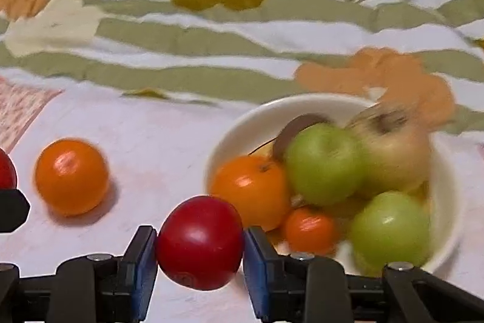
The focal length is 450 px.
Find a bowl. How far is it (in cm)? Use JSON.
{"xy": [255, 127], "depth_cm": 38.4}
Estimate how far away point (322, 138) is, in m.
0.28
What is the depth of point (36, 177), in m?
0.34
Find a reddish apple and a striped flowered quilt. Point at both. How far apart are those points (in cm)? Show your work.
Reddish apple: pixel (201, 239), depth ≈ 13.1 cm
Striped flowered quilt: pixel (417, 23), depth ≈ 81.0 cm
Difference in the image plane ≈ 50.4 cm
Depth difference = 81.0 − 13.1 = 67.9 cm
Total distance = √(difference in the image plane² + depth difference²) = √(50.4² + 67.9²) = 84.6 cm
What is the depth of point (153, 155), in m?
0.41
